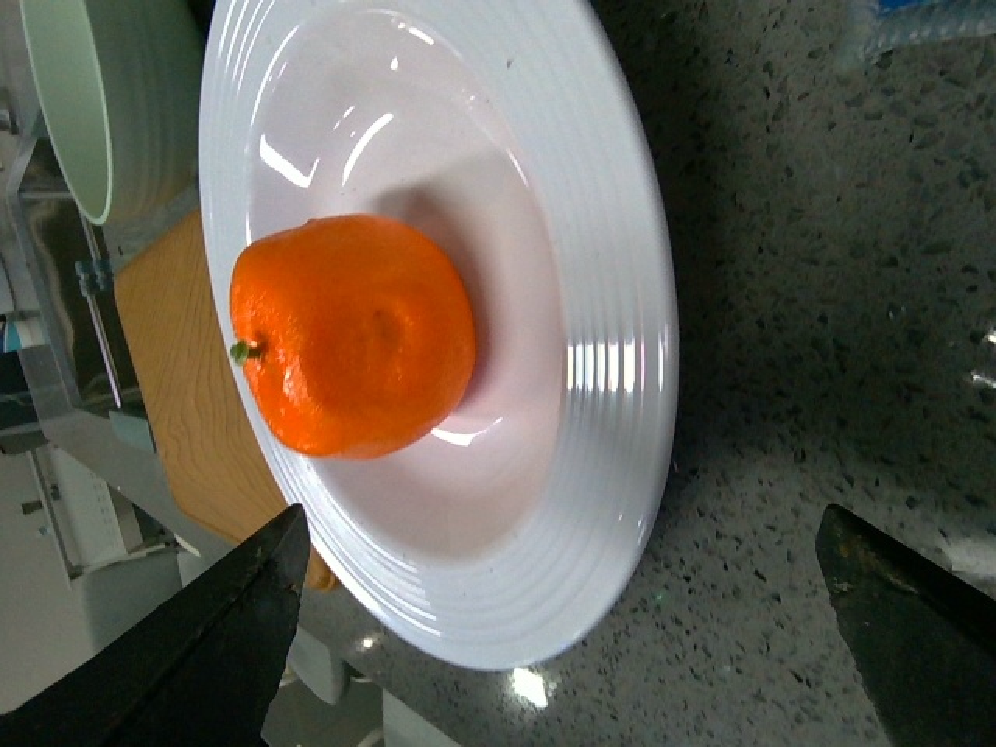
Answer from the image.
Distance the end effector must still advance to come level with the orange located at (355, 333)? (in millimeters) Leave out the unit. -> 66
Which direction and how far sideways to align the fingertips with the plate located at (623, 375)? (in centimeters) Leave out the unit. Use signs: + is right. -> +1.5
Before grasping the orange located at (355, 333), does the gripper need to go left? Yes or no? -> yes
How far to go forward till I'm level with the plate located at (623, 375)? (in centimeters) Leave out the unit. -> 2.6
